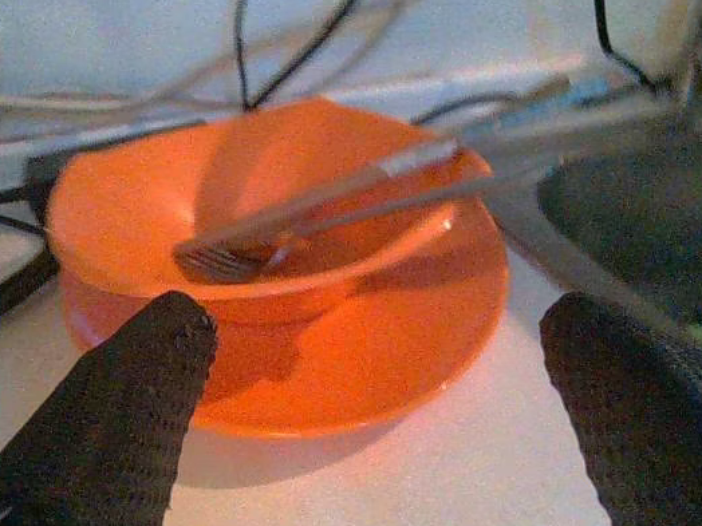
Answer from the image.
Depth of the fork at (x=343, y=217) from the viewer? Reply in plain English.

The distance from the camera to the fork at (x=343, y=217) is 250mm.

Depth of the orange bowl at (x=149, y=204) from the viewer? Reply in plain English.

The distance from the camera to the orange bowl at (x=149, y=204) is 275mm.

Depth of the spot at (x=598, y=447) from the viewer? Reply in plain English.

The distance from the camera to the spot at (x=598, y=447) is 84mm.

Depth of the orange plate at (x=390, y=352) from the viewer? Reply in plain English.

The distance from the camera to the orange plate at (x=390, y=352) is 225mm.

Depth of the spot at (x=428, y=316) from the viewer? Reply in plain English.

The distance from the camera to the spot at (x=428, y=316) is 244mm.

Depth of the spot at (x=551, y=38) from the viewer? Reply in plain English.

The distance from the camera to the spot at (x=551, y=38) is 462mm.

